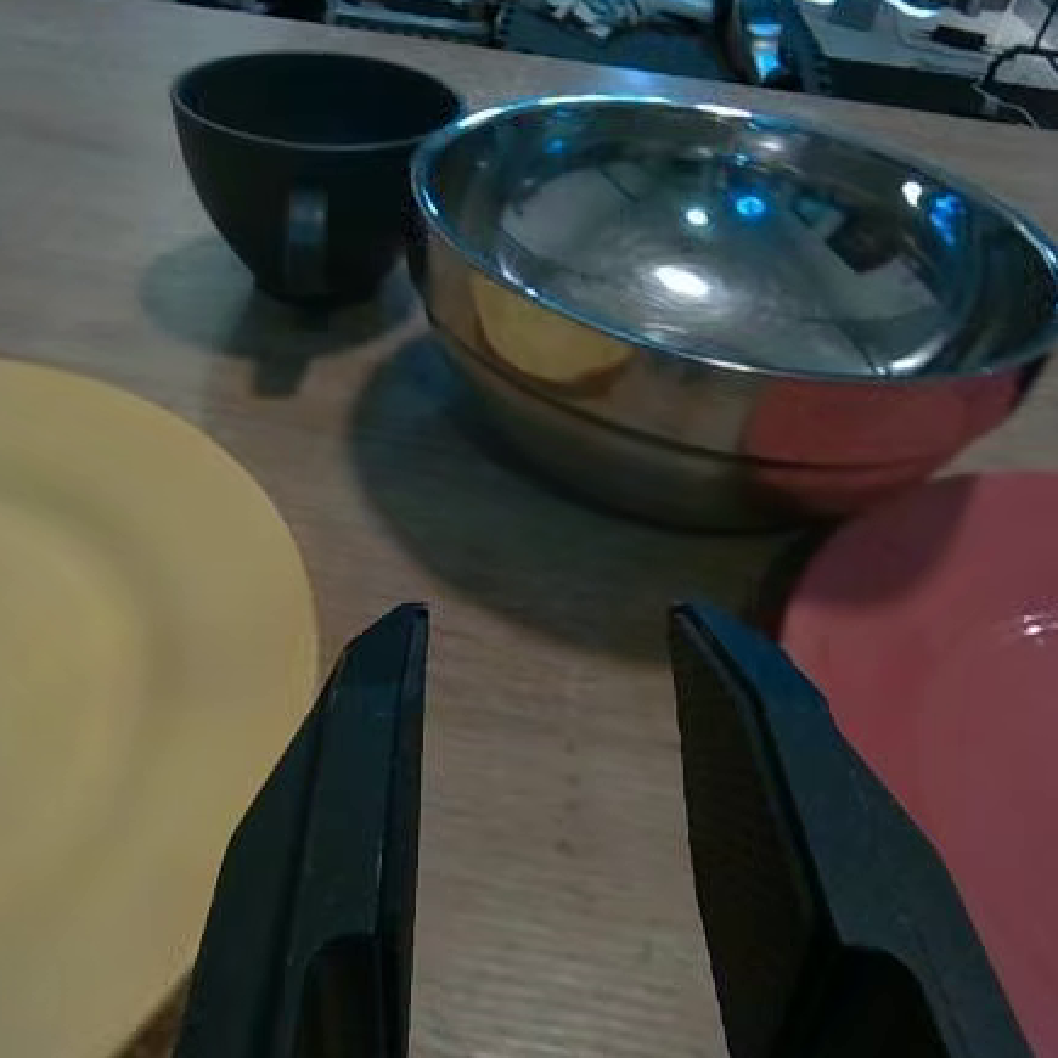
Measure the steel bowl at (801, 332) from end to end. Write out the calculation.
True size: about 15.0 cm
Edge pixels: (410, 263), (1040, 375)
Apparent size = sqrt((1040 - 410)^2 + (375 - 263)^2) = 640 px
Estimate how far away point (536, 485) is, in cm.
26.6
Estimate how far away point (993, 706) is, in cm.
21.8
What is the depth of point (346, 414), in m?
0.286
